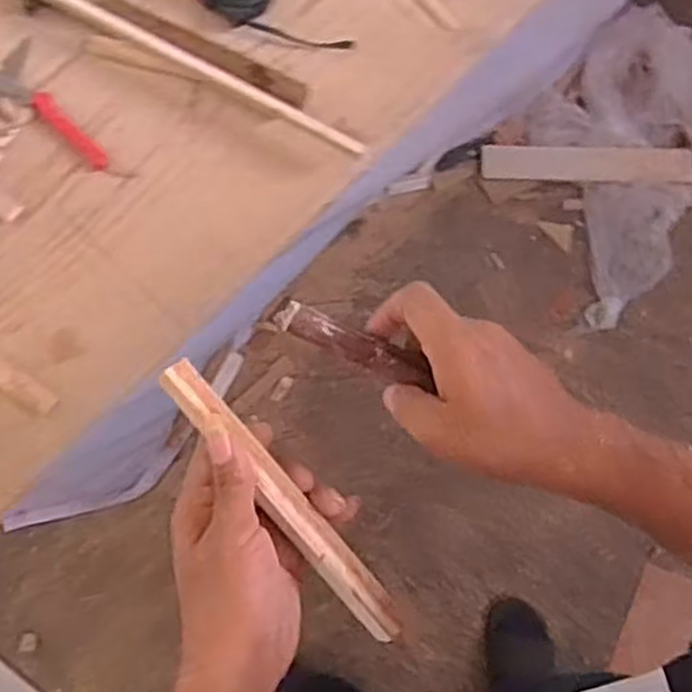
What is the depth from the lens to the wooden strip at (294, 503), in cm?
48.5
